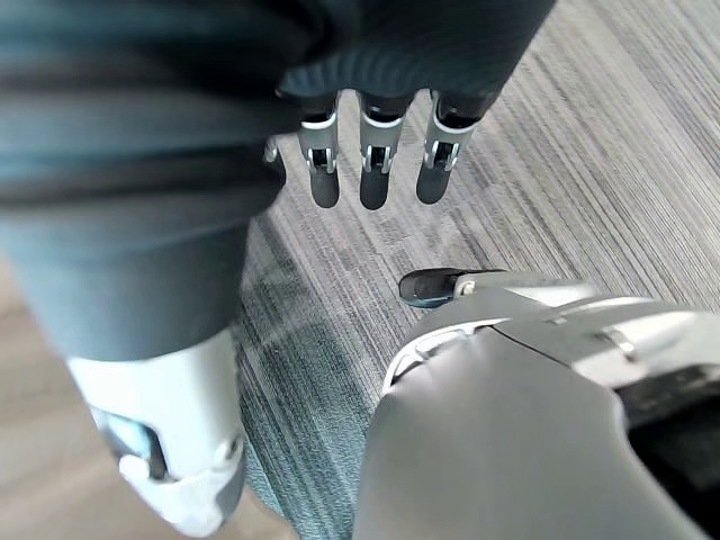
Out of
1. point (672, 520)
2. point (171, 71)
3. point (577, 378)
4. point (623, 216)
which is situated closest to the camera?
point (171, 71)

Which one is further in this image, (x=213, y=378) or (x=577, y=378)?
(x=577, y=378)

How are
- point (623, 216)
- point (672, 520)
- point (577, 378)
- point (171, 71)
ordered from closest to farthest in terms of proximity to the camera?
1. point (171, 71)
2. point (672, 520)
3. point (577, 378)
4. point (623, 216)

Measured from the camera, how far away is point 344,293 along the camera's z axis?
600 millimetres

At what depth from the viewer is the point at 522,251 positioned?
551mm

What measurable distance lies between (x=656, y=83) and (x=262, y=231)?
696 mm

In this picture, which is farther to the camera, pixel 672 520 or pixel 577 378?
pixel 577 378

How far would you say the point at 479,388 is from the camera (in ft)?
0.45

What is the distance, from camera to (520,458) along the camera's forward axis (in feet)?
0.34

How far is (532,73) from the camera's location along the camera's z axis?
1.859 feet

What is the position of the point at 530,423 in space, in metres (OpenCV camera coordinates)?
(0.058, 0.046, 0.110)

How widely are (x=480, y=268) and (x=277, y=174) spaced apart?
54.6cm

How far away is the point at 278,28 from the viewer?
0.149 feet

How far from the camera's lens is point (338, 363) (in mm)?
588

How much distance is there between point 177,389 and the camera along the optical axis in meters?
0.08

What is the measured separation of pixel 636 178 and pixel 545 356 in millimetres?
572

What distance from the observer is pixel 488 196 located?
1.858 ft

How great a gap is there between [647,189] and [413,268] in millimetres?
378

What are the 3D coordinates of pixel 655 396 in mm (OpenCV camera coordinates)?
(99, 37, 109)

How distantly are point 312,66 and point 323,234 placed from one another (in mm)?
558

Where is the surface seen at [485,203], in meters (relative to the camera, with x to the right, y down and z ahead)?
(0.225, -0.134, 0.567)

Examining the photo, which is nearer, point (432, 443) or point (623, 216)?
point (432, 443)

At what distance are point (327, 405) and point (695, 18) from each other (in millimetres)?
882
